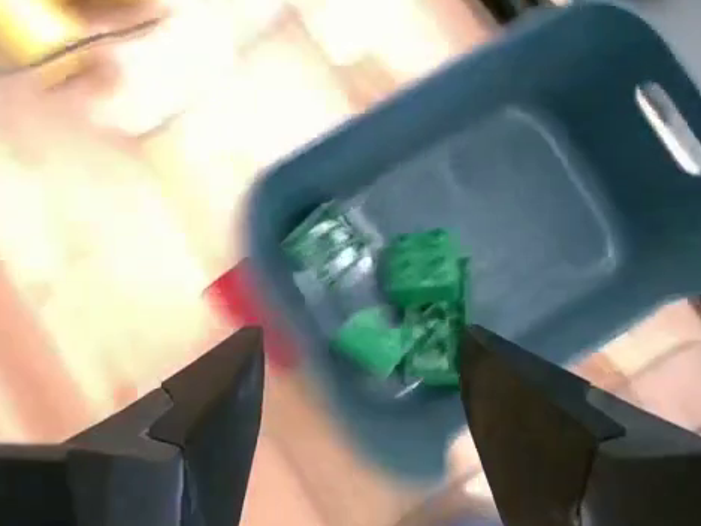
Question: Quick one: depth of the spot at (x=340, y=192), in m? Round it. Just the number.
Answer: 0.26

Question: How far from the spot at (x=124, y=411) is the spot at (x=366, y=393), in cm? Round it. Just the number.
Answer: 20

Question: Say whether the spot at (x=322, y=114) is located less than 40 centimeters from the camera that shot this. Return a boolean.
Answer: True

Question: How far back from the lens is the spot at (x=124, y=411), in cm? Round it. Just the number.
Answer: 7

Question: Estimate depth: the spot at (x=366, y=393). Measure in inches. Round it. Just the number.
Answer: 10

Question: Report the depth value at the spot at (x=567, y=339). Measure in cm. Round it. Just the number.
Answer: 26

